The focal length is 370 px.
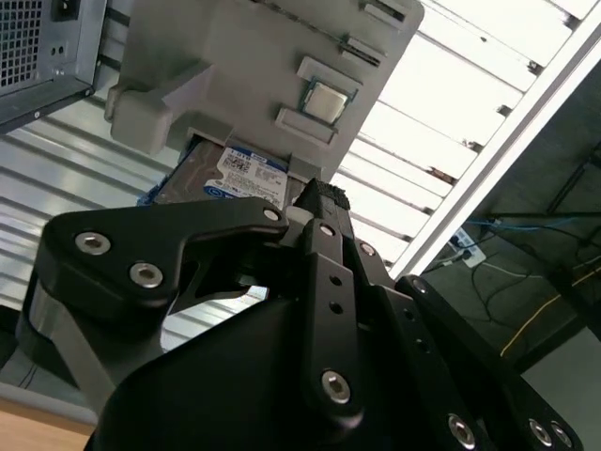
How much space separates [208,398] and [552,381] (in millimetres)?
2017

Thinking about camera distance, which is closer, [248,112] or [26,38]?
[26,38]

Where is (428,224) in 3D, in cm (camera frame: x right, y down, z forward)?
(14.2, 0.1, 40.8)

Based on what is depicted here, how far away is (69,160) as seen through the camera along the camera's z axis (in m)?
0.384

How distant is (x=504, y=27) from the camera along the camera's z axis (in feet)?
1.003

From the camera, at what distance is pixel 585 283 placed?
4.615ft

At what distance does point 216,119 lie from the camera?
0.347 metres

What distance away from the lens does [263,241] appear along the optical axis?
111mm

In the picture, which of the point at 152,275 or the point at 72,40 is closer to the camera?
the point at 152,275

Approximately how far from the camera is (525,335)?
1650 mm

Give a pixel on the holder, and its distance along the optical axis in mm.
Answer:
(254, 66), 321 mm

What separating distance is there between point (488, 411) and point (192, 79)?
10.72 inches

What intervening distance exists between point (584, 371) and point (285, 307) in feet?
6.304

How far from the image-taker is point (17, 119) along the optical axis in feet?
0.827

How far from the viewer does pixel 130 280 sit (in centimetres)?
7.1

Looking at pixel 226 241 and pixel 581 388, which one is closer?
pixel 226 241

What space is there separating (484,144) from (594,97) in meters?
1.086

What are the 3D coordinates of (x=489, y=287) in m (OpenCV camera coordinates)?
(0.779, 0.263, 1.511)
